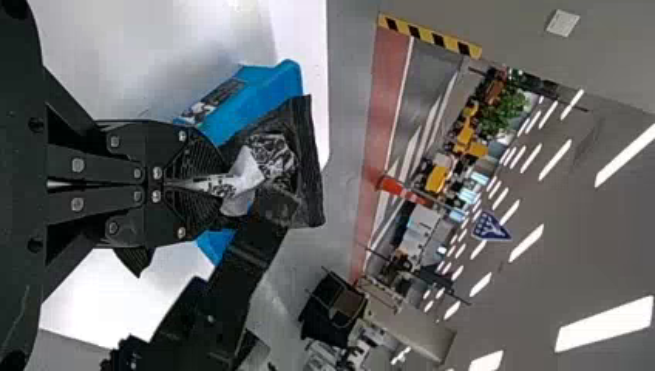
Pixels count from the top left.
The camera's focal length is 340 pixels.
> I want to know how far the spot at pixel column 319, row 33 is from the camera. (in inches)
23 inches
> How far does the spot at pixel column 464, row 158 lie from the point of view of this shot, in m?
10.00 meters
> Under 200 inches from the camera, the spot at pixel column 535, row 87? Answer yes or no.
no
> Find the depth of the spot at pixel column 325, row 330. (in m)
4.61 meters
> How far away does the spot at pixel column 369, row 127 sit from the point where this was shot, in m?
3.67 meters
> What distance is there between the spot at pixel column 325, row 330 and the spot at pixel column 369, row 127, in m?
2.85 meters
